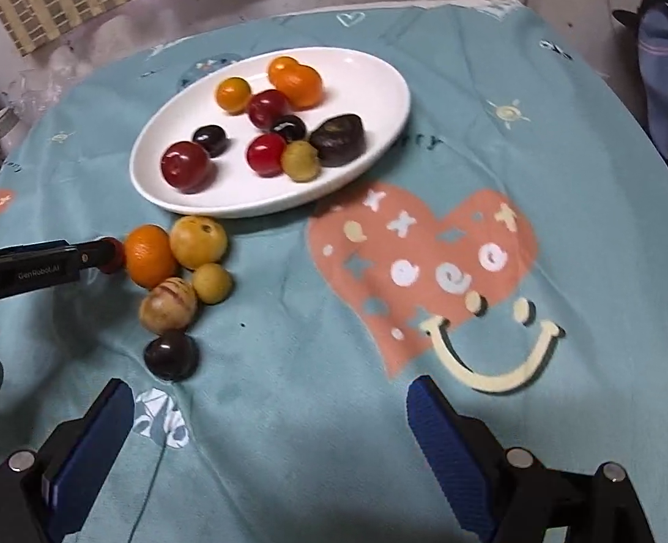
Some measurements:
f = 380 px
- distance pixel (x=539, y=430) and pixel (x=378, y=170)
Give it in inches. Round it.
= 8
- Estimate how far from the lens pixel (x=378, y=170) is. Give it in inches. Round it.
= 11
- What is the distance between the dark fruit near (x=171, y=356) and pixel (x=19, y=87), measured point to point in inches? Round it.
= 54
